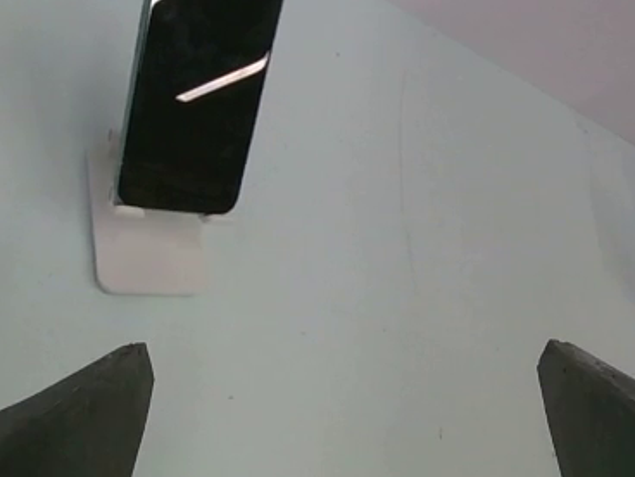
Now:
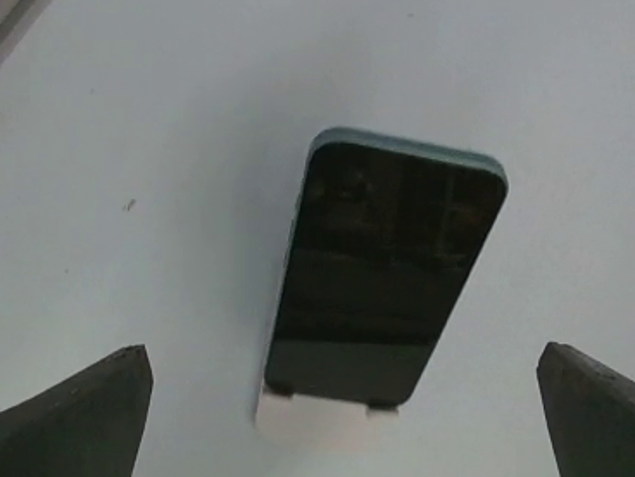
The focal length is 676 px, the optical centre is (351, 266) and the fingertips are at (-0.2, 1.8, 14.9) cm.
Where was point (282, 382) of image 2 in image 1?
[133, 197]
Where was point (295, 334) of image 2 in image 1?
[143, 143]
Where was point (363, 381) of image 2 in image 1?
[197, 185]
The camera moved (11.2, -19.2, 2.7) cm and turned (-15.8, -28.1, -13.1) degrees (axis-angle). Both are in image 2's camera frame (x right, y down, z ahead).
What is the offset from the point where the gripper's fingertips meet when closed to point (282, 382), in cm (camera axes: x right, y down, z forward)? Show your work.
In image 1: (133, 197)
Lens distortion: small
With the camera's turn undone = (133, 197) rotated by (15.8, 28.1, 13.1) degrees = (514, -11)
Disparity in y = -11 − 382 = -393 px
Pixels from centre = -11 − 266 = -277 px
Depth = (focal length × move down − pixels from centre × move ahead) / disparity = (676 × (-19.2) − (-277) × 2.7) / (-393) = (-12979.2 − (-747.9)) / (-393) = -12231.3 / (-393) = 31.1 cm
Right of the camera = (x − centre x) × depth / focal length = (282 − 351) × 31.1 / 676 = -3.2 cm
Down from the camera = (y − centre y) × depth / focal length = (382 − 266) × 31.1 / 676 = 5.3 cm
Offset = (right, down, depth) − fingertips = (-3.2, 5.3, 31.1) − (-0.2, 1.8, 14.9) = (-3.0, 3.5, 16.2) cm
Between the fingers? no
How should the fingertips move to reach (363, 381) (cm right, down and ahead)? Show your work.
In image 1: (197, 185)
Lens distortion: small
With the camera's turn undone = (197, 185) rotated by (15.8, 28.1, 13.1) degrees = (585, -18)
Disparity in y = -18 − 381 = -399 px
Pixels from centre = -18 − 266 = -284 px
Depth = (focal length × move down − pixels from centre × move ahead) / disparity = (676 × (-19.2) − (-284) × 2.7) / (-399) = (-12979.2 − (-766.8)) / (-399) = -12212.4 / (-399) = 30.6 cm
Right of the camera = (x − centre x) × depth / focal length = (363 − 351) × 30.6 / 676 = 0.5 cm
Down from the camera = (y − centre y) × depth / focal length = (381 − 266) × 30.6 / 676 = 5.2 cm
Offset = (right, down, depth) − fingertips = (0.5, 5.2, 30.6) − (-0.2, 1.8, 14.9) = (0.7, 3.4, 15.7) cm
Between the fingers? no
